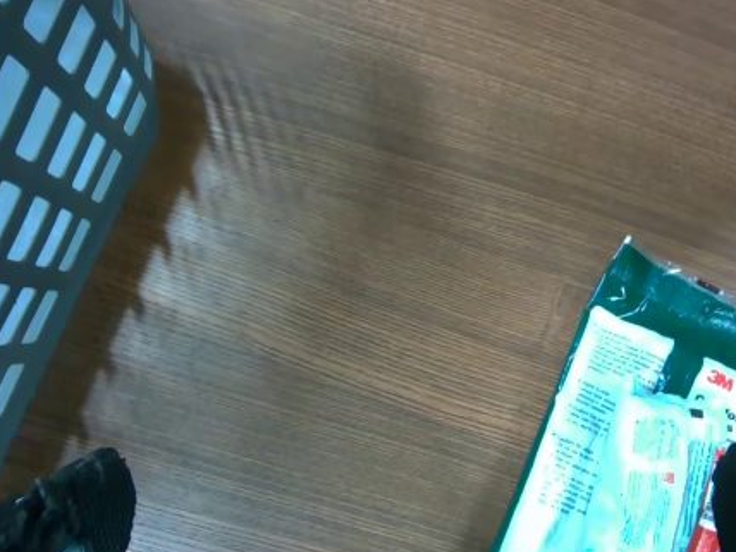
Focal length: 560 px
| tool tip to the green packet | 0.271 m |
